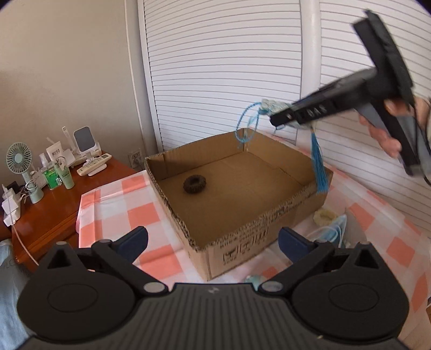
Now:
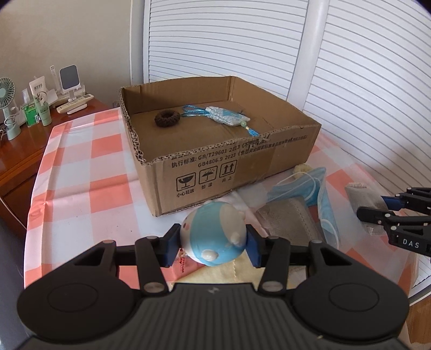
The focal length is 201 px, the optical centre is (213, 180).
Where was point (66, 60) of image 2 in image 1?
[73, 117]
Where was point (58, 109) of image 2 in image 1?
[79, 172]
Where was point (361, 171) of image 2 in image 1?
[374, 200]
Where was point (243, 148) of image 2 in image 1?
[272, 217]
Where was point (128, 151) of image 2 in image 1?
[166, 221]
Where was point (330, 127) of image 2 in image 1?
[340, 157]
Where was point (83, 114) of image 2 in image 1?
[106, 178]
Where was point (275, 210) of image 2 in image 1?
hidden
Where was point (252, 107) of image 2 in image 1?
[268, 157]
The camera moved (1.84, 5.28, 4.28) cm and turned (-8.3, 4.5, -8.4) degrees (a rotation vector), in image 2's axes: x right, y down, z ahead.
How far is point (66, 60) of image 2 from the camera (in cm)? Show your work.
Same point in image 1: (73, 117)
Lens distortion: too large to triangulate
Depth ≈ 55.5 cm
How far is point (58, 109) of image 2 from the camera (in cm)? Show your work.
Same point in image 1: (79, 172)
Lens distortion: too large to triangulate
Depth ≈ 46.4 cm
